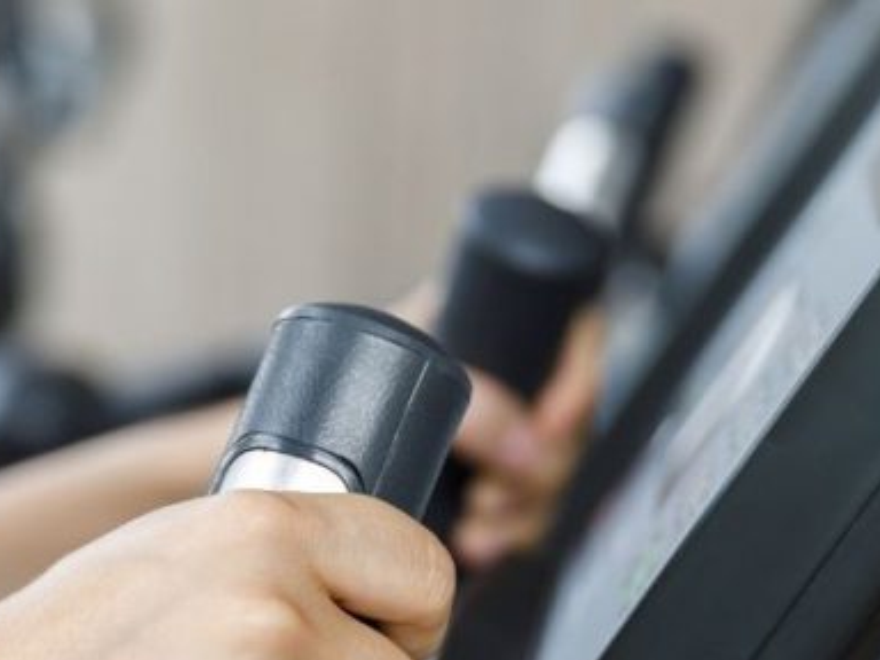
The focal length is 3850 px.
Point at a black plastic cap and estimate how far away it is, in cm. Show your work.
Pixel: (356, 399)
Opposite edges: (255, 370), (457, 431)
Apparent size = √((457 - 255)² + (431 - 370)²) = 211 px
Real size ≈ 4.0 cm
Distance = focal length × real size / apparent size = 3850 × 4.0 / 211 = 73.0 cm
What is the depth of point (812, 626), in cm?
74.5
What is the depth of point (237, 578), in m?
0.724
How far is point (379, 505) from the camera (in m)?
0.732
